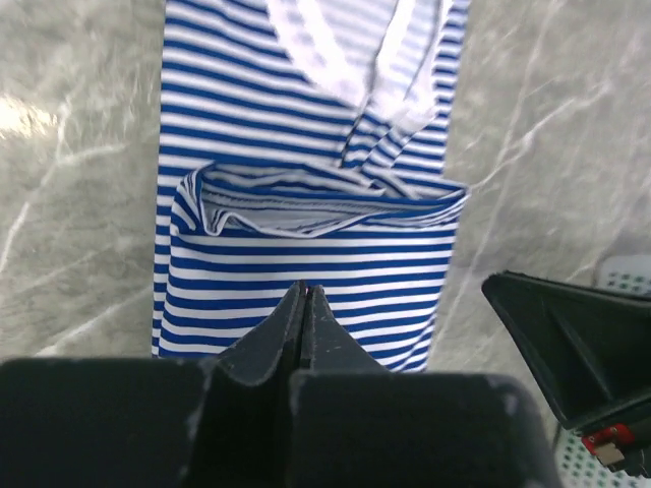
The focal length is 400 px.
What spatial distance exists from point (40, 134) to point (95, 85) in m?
0.032

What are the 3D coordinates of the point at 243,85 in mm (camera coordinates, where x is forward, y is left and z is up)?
(207, 42, 84)

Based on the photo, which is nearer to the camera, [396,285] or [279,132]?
[279,132]

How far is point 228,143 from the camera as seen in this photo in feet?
0.684

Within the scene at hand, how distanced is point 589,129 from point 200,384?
477 mm

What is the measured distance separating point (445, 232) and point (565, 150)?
0.193m

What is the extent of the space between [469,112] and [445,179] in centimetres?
5.6

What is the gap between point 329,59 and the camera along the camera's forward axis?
233 mm

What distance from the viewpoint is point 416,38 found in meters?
0.263

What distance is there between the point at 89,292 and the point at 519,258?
1.146ft

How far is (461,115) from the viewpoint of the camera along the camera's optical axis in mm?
300

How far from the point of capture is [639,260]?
41.8cm

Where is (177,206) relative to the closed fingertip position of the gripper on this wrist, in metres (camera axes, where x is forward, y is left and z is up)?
(0.042, 0.065, 0.037)

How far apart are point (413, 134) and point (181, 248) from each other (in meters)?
0.158

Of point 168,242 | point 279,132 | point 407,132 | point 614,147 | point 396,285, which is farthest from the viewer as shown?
point 614,147

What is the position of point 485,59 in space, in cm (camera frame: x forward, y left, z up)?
(30.3, -12.4, 14.4)

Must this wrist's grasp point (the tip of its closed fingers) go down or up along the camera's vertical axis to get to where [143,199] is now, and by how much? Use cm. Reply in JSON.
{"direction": "up", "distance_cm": 4.1}

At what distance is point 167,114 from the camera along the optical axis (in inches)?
7.45

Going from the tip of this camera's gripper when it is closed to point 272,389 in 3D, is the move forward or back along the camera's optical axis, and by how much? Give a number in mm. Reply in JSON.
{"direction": "back", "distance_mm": 95}

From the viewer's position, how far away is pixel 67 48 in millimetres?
169

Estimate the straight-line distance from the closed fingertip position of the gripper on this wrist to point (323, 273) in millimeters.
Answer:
96

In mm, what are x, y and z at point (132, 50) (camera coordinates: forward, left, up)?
(181, 88, 90)

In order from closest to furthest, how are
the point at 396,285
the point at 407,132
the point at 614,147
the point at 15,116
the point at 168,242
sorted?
the point at 15,116
the point at 168,242
the point at 407,132
the point at 396,285
the point at 614,147

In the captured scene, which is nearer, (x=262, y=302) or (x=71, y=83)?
(x=71, y=83)

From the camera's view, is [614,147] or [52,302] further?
[614,147]

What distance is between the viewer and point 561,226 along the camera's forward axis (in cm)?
40.4

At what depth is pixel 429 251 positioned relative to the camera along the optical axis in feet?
0.940
